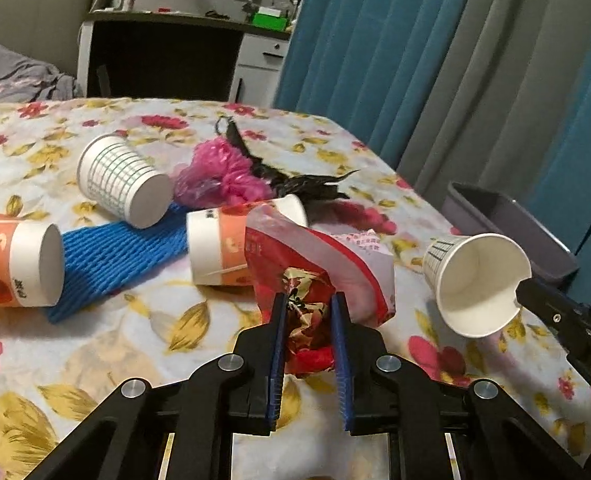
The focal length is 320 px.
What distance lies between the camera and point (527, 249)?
0.507m

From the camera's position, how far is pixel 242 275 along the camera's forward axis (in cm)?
22.1

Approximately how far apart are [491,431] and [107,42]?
174.9 cm

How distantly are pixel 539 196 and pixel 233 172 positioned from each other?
22.49 inches

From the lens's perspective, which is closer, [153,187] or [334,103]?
[153,187]

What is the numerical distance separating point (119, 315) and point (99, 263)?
0.048 metres

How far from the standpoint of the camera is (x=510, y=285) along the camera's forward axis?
0.180 metres

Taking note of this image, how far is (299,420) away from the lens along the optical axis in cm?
17.3

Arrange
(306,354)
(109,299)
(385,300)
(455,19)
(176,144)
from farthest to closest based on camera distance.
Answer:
(455,19), (176,144), (109,299), (385,300), (306,354)

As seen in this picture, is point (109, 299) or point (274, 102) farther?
point (274, 102)

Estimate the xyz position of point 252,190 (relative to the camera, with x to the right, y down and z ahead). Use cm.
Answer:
(-3.8, -4.4, 28.0)

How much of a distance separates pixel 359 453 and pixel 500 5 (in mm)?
725

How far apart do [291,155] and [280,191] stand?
0.626ft

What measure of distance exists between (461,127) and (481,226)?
0.289 metres

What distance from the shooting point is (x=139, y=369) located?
0.556 ft

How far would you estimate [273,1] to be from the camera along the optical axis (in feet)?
5.033

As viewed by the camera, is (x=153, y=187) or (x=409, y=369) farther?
(x=153, y=187)

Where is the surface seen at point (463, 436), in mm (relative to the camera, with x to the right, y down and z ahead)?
(38, 47, 57)

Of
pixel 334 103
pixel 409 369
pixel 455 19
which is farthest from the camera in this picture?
pixel 334 103

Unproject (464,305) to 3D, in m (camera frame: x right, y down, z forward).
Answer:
(0.118, 0.048, 0.200)

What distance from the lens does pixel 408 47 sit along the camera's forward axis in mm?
635

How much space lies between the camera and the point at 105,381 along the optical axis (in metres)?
0.154

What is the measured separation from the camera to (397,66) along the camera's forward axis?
69.8 cm
